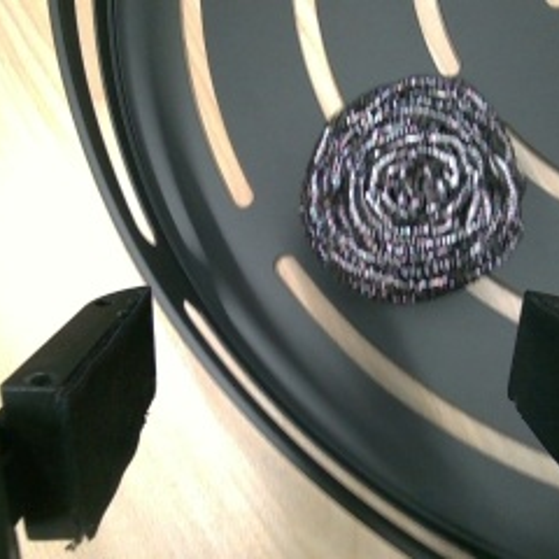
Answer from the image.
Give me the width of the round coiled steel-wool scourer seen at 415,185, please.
~53mm
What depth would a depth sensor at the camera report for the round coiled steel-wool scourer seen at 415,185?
~123mm
